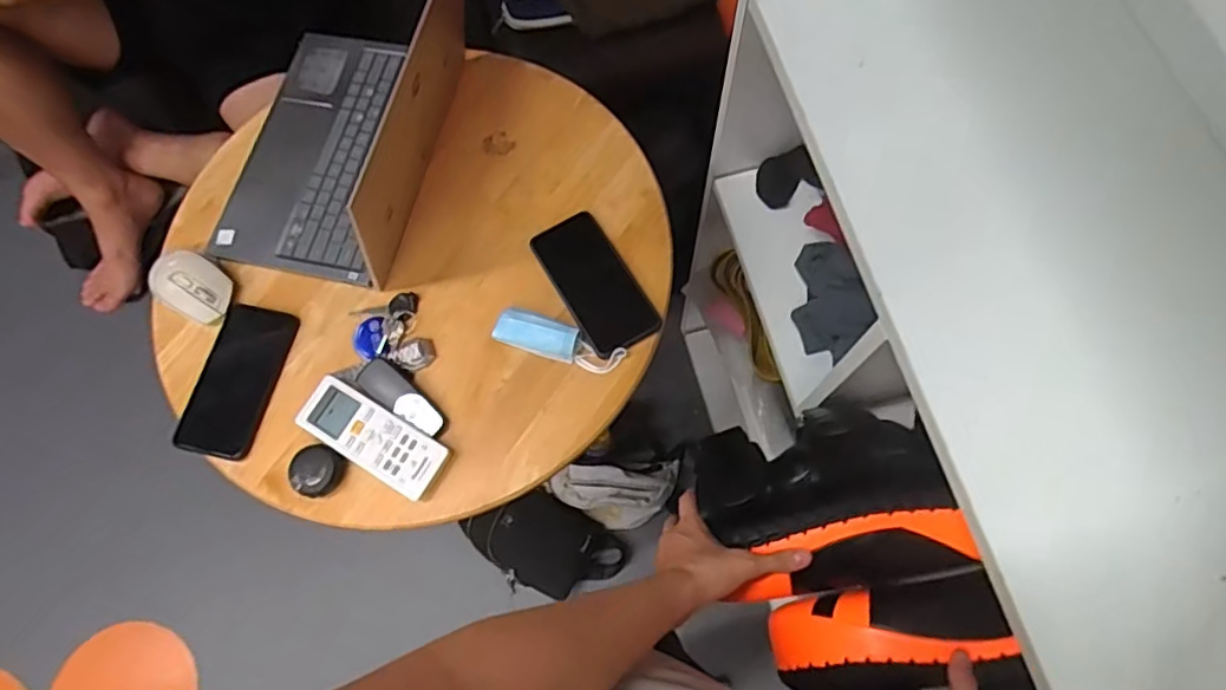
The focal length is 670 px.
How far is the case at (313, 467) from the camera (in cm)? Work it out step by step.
Edges: (287, 470), (345, 470)
Physical span parallel to the image plane ≈ 5.9 cm
Span in pixels = 345 - 287 = 58 px
Depth = focal length × physical span / span in pixels = 670 × 5.9 / 58 = 68.2 cm
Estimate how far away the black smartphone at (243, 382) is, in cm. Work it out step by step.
Edges: (266, 308), (206, 455)
Physical span parallel to the image plane ≈ 17.4 cm
Span in pixels = √((266 - 206)² + (455 - 308)²) = 159 px
Depth = focal length × physical span / span in pixels = 670 × 17.4 / 159 = 73.3 cm
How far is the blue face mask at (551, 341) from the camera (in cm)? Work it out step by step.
Edges: (496, 320), (620, 363)
Physical span parallel to the image plane ≈ 13.8 cm
Span in pixels = √((620 - 496)² + (363 - 320)²) = 131 px
Depth = focal length × physical span / span in pixels = 670 × 13.8 / 131 = 70.6 cm
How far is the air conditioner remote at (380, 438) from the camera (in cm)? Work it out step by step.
Edges: (310, 397), (435, 478)
Physical span parallel to the image plane ≈ 15.4 cm
Span in pixels = √((435 - 310)² + (478 - 397)²) = 149 px
Depth = focal length × physical span / span in pixels = 670 × 15.4 / 149 = 69.2 cm
